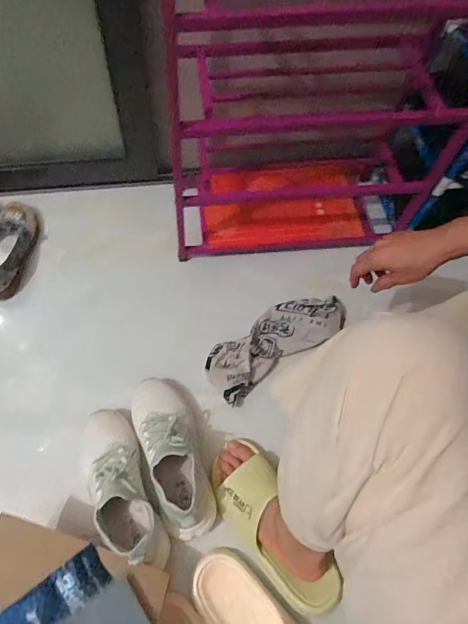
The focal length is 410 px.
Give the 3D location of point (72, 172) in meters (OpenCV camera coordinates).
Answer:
(-0.403, -0.347, 0.966)

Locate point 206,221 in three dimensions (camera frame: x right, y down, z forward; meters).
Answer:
(-0.064, -0.204, 0.902)

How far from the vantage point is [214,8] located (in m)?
0.609

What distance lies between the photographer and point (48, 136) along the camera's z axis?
88.9 centimetres

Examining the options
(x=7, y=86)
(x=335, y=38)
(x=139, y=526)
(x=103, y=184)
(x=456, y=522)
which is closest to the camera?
(x=456, y=522)

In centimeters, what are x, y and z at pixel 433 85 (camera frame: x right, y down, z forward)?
(38.3, -44.2, 80.4)

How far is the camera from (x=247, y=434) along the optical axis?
755 mm

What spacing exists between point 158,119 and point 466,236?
622mm

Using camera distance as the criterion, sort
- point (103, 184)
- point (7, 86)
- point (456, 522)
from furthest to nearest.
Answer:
point (103, 184), point (7, 86), point (456, 522)

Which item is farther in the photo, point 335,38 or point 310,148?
point 310,148

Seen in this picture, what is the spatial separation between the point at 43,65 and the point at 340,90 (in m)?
0.589

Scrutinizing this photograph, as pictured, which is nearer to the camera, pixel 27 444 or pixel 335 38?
pixel 335 38

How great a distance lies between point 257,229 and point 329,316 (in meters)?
0.250

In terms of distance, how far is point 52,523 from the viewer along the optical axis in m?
0.725

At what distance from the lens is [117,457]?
63.3 cm

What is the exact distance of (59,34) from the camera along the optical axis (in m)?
0.692

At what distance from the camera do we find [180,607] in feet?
2.004

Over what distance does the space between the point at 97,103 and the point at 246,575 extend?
91.9 centimetres

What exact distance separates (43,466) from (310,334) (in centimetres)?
58.9

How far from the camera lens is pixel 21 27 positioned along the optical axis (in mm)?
694

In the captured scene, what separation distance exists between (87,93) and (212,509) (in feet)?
2.734

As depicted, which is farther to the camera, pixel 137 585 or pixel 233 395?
pixel 233 395

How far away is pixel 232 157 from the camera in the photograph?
0.892m
